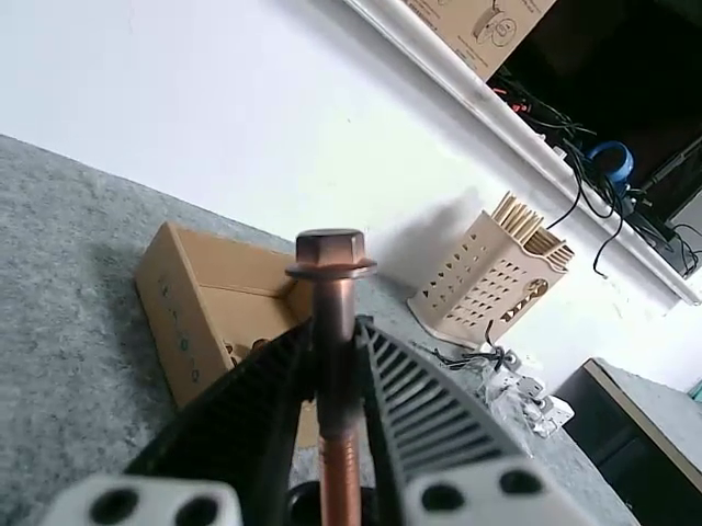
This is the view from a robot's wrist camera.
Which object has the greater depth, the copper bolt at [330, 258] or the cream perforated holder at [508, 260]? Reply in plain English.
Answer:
Of the copper bolt at [330, 258] and the cream perforated holder at [508, 260], the more distant from the viewpoint is the cream perforated holder.
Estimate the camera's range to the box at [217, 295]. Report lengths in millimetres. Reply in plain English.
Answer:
The box at [217, 295] has a depth from the camera of 387mm.
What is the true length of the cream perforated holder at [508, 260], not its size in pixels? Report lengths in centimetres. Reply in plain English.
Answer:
Along its longest axis, the cream perforated holder at [508, 260] measures 20.0cm.
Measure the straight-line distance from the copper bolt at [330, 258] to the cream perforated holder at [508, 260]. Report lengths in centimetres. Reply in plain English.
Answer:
Between the copper bolt at [330, 258] and the cream perforated holder at [508, 260], the distance is 51.2cm.
